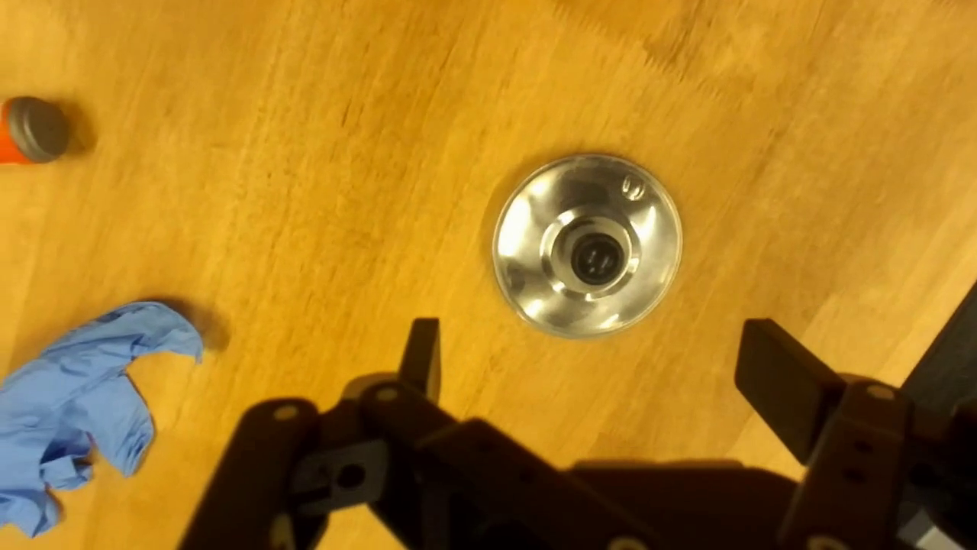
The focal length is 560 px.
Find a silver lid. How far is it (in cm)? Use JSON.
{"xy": [588, 228], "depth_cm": 26.8}
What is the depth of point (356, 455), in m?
0.112
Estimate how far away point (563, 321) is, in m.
0.287
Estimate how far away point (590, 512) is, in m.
0.074
